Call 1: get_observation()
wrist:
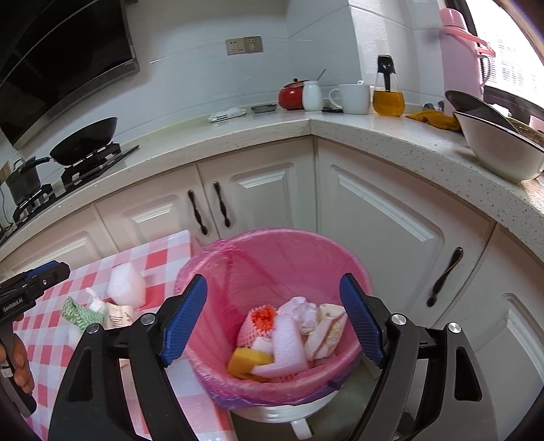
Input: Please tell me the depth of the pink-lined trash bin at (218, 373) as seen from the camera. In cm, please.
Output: 15.0 cm
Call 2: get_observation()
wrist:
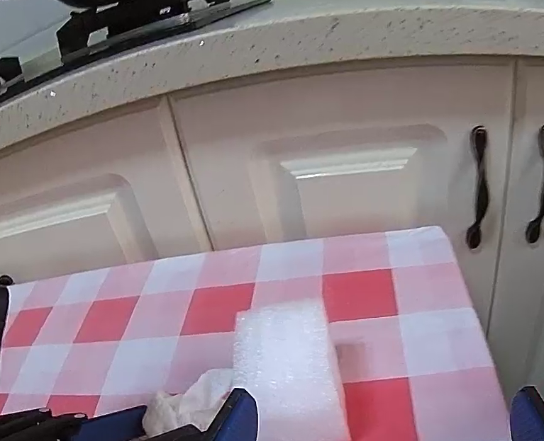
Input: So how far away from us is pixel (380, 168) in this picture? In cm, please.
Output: 37.8 cm
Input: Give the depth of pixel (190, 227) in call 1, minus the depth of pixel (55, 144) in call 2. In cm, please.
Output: 11.9 cm
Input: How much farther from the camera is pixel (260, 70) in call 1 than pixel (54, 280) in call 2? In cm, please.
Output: 35.2 cm
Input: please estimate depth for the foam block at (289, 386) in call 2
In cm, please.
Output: 19.8 cm
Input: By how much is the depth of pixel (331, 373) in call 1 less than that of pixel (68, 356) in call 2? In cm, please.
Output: 20.4 cm
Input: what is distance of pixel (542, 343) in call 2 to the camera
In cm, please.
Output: 46.4 cm
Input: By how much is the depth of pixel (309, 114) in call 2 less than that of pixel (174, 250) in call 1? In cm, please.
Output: 7.1 cm
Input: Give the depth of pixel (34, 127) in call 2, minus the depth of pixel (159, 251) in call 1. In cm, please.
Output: -7.3 cm
